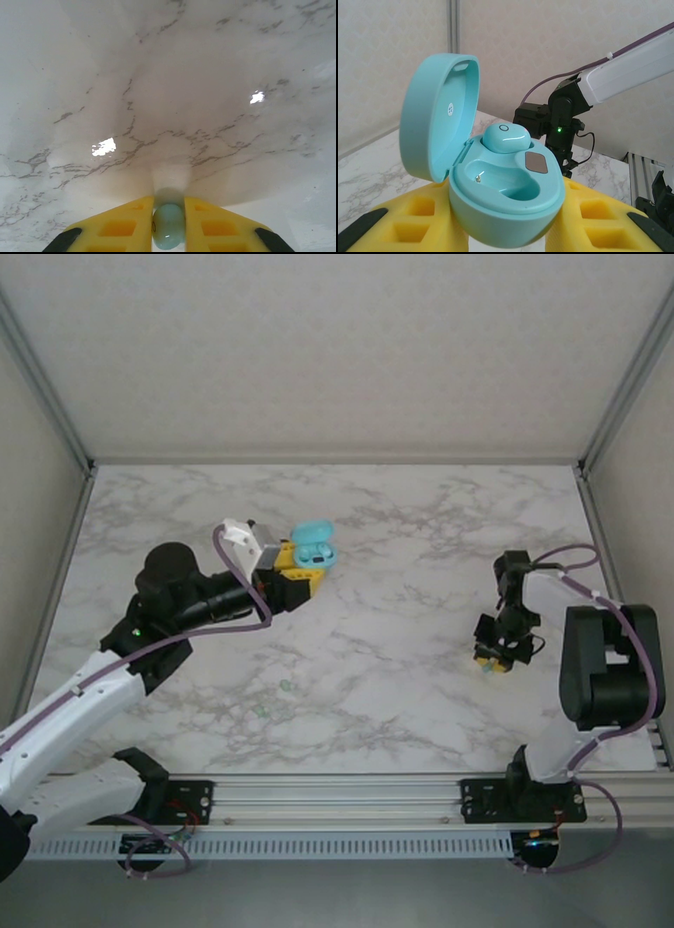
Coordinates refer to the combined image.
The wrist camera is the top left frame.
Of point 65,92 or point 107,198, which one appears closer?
point 65,92

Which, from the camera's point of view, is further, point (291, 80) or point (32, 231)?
point (32, 231)

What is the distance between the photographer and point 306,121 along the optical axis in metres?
0.07

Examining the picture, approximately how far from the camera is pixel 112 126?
0.237ft

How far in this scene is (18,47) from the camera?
0.06m

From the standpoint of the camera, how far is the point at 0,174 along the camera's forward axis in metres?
0.09

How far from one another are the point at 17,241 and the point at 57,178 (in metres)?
0.07

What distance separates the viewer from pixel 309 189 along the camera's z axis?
0.08m

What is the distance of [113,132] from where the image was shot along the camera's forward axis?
7.4 centimetres

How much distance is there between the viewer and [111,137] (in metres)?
0.07

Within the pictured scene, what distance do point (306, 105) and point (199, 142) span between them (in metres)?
0.04

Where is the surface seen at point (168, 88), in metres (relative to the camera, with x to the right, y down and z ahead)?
(0.000, -0.012, 0.063)

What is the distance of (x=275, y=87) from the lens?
0.202ft

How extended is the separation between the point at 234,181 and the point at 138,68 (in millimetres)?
58

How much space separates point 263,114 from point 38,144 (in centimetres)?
8.2

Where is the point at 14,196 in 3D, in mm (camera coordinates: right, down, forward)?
(-73, 33, 98)

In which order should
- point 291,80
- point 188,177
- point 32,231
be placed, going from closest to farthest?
point 291,80 → point 188,177 → point 32,231
